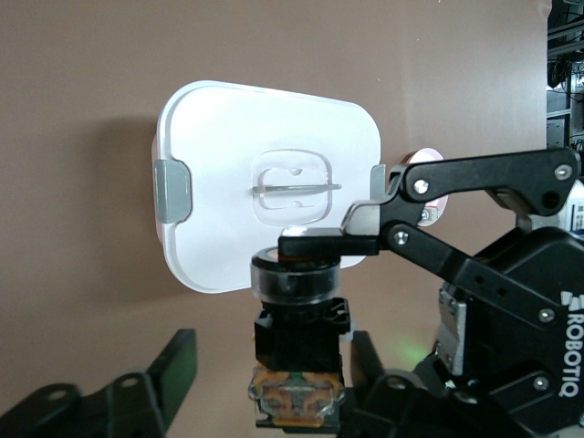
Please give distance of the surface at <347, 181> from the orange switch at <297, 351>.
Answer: 0.406m
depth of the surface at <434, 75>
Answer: 0.840m
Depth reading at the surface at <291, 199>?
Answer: 0.448m
